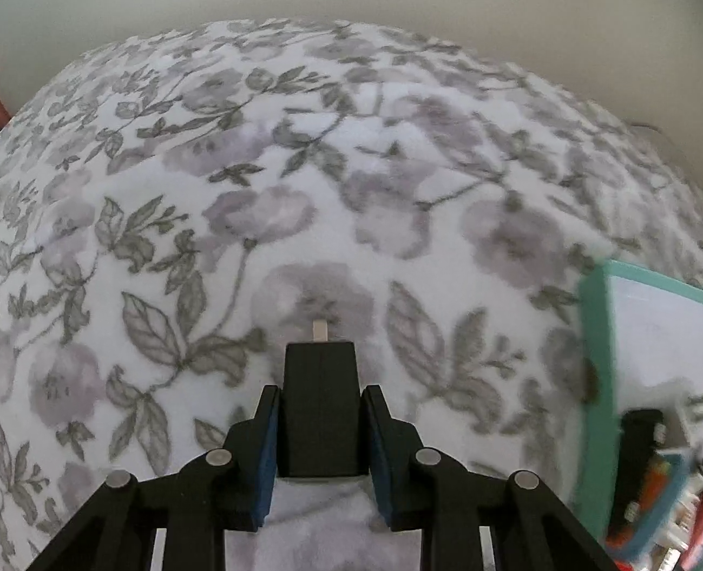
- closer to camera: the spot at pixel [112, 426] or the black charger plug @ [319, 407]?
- The black charger plug @ [319, 407].
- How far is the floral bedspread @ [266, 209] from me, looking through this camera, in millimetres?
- 191 mm.
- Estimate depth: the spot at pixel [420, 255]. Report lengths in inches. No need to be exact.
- 7 in.
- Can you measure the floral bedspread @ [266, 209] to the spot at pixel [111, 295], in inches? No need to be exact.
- 4 in.
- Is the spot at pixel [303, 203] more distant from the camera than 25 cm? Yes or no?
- No.
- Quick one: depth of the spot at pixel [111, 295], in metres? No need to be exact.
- 0.16 m.
